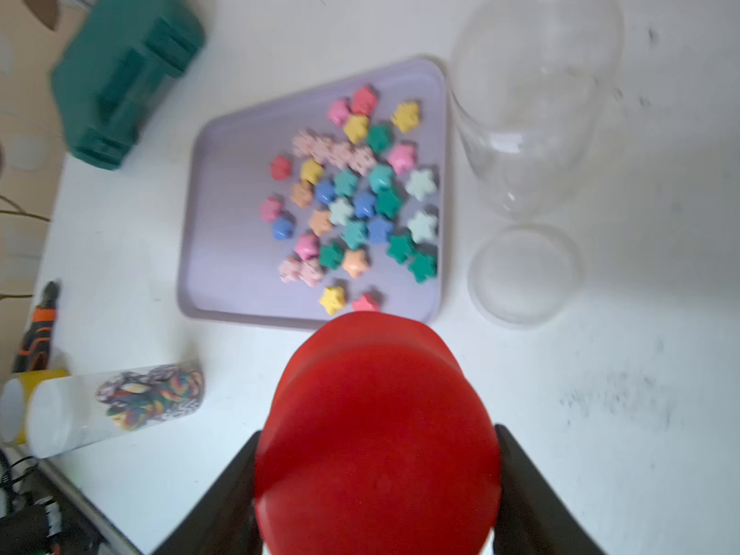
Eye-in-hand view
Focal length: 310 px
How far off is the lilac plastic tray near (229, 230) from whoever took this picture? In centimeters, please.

34.4 centimeters

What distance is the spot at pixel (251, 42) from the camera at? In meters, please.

0.372 meters

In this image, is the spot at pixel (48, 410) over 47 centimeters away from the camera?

no

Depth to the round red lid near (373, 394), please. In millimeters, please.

75 millimeters

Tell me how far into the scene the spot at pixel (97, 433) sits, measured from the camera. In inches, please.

10.2 inches

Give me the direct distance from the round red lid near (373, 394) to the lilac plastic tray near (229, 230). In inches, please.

12.6 inches

